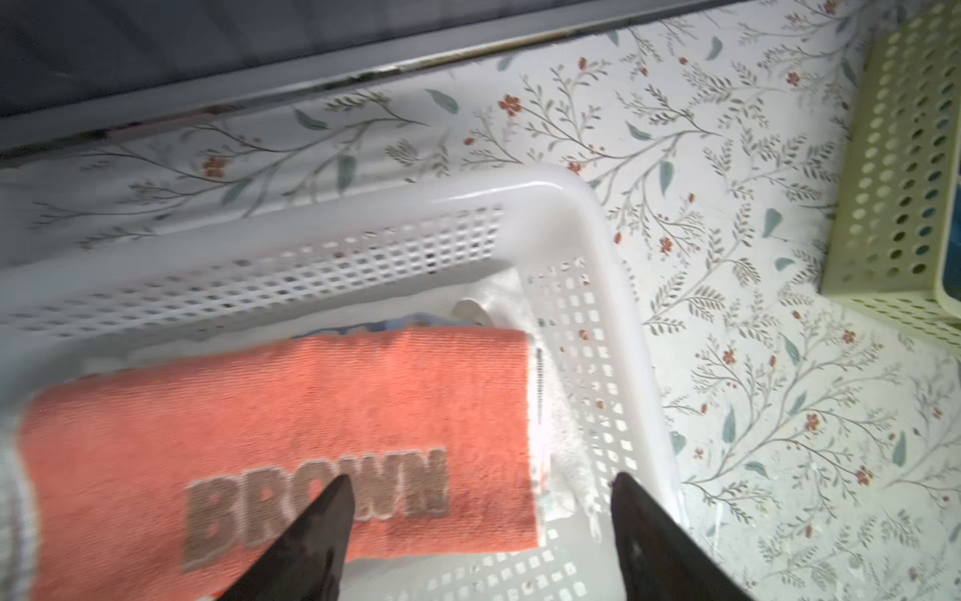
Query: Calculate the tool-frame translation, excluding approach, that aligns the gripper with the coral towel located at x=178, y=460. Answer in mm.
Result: Left: 160 mm, down: 64 mm.
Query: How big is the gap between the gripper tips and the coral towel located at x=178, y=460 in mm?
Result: Approximately 185 mm.
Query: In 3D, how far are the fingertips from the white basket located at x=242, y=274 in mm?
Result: Approximately 168 mm.
